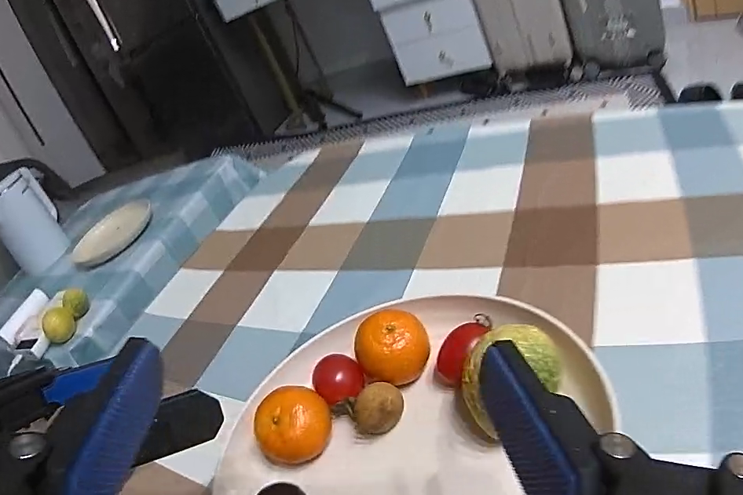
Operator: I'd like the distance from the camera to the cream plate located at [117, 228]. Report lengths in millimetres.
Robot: Depth: 929 mm.
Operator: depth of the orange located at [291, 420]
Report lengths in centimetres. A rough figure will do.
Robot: The orange located at [291, 420] sits about 23 cm away.
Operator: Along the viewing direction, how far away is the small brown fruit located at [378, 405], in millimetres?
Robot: Roughly 231 mm.
